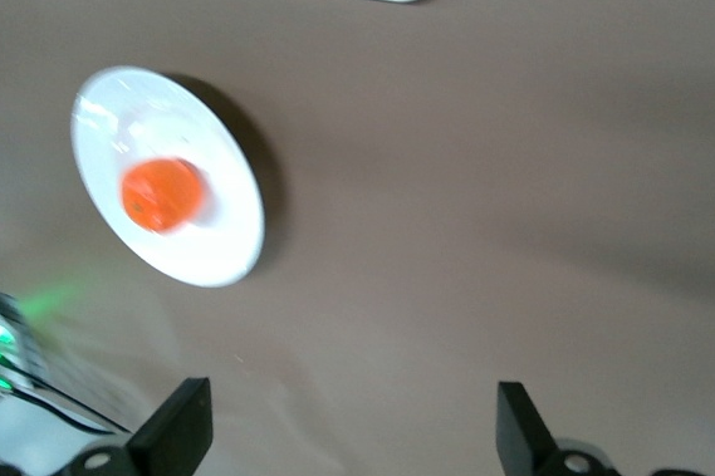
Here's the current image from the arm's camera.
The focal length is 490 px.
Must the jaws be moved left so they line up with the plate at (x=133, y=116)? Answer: Yes
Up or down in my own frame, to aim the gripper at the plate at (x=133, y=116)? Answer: up
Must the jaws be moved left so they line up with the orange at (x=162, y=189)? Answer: Yes
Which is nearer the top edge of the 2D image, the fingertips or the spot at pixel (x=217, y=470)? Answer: The fingertips
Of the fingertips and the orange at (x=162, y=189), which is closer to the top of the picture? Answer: The orange at (x=162, y=189)
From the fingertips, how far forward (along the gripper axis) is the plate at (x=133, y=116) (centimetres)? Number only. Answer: 31.9
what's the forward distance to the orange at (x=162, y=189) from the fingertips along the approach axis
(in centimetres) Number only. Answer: 28.8
